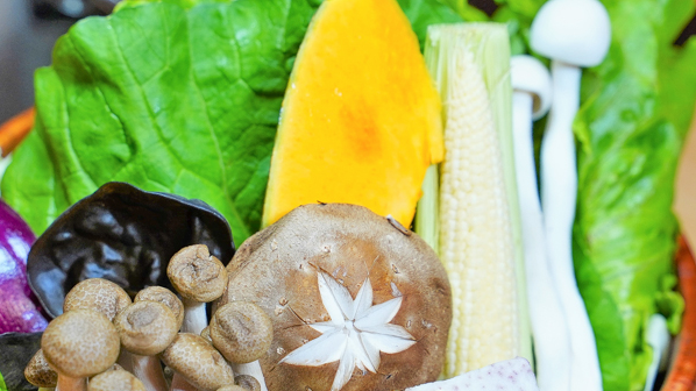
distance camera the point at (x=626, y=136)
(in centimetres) Around 35.0 centimetres.
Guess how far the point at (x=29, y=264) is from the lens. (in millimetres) Around 281 millimetres.
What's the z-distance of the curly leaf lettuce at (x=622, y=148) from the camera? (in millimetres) Around 349 millimetres.
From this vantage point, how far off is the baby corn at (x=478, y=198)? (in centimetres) Around 30.7 centimetres.
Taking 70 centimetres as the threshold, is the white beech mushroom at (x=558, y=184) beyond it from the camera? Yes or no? No.
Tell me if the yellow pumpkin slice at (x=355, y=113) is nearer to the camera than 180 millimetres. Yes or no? No.
